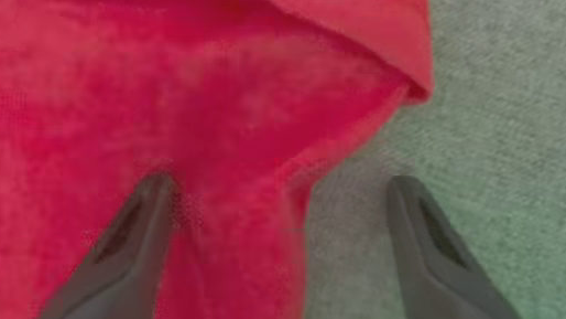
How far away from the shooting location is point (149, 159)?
11.5 centimetres

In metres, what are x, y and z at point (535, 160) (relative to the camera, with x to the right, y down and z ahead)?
(0.050, 0.000, 0.110)

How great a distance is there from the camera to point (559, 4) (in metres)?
0.110

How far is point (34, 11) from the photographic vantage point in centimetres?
11.5

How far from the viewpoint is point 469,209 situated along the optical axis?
0.357 ft

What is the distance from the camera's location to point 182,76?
4.31 inches

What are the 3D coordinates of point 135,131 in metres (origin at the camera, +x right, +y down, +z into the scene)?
(-0.031, -0.006, 0.114)

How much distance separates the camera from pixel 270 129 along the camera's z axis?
0.352 feet

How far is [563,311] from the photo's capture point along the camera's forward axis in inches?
4.31

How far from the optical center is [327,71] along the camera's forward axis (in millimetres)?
103

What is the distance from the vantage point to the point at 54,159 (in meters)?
0.115

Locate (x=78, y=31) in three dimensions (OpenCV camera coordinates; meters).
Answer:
(-0.043, -0.027, 0.113)
